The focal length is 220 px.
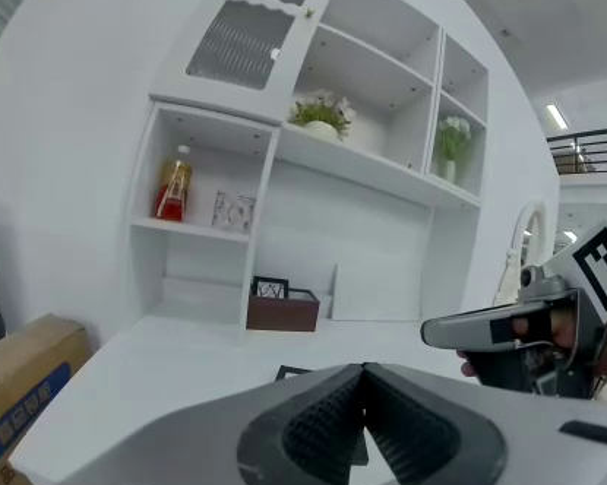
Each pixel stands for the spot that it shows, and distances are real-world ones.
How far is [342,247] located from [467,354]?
0.640 m

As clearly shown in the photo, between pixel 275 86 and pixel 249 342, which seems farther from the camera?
pixel 249 342

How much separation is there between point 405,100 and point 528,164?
4.122 ft

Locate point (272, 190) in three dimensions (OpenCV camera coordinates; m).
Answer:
(-0.101, -0.167, 0.718)

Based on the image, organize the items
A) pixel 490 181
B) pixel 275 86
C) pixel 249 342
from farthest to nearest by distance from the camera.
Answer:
pixel 490 181
pixel 249 342
pixel 275 86

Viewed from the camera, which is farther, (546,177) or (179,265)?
(546,177)

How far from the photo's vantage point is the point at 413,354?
1.772 feet

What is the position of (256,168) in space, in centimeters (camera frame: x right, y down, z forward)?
(-15.1, -23.1, 69.3)

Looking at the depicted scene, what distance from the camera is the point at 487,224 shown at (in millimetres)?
931

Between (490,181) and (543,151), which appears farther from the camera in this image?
(543,151)

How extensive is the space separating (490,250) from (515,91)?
48.56 inches

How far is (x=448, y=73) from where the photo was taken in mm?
688

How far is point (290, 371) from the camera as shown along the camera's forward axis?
1.326 ft

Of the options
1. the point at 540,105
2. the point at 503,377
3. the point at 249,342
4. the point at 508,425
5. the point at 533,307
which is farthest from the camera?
the point at 540,105

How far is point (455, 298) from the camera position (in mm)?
659

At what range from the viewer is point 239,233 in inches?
18.83

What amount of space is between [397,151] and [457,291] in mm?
554

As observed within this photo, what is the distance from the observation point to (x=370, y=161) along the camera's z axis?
538 millimetres

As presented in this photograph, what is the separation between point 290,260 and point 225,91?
512 mm

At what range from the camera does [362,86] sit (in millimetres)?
657

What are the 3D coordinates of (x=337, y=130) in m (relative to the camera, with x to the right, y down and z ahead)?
(0.090, -0.338, 0.622)

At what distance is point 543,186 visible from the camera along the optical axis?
1.078 m

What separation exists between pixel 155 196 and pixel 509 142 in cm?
174.6
